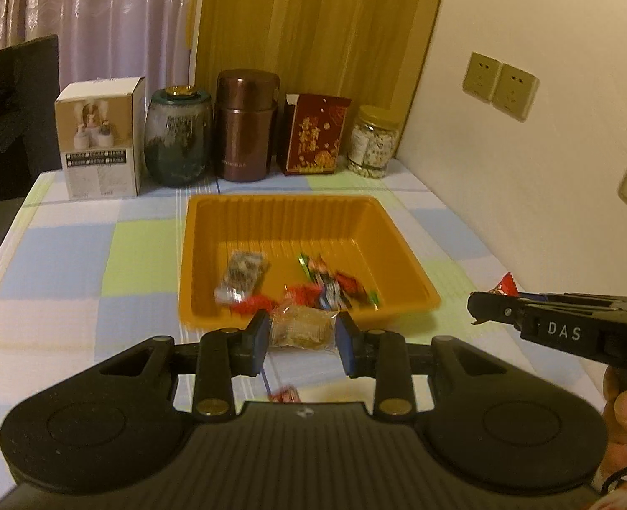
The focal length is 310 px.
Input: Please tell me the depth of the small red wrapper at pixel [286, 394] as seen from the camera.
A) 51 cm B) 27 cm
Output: B
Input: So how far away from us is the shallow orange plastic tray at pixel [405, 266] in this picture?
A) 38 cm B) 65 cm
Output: A
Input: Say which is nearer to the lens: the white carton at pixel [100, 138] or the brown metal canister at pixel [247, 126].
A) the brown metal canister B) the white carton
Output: B
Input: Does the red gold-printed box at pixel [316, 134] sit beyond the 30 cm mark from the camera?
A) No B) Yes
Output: B
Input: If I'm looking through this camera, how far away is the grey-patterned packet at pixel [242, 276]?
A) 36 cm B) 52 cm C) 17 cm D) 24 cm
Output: A
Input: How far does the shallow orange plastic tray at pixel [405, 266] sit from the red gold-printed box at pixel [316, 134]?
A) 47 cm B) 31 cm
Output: B
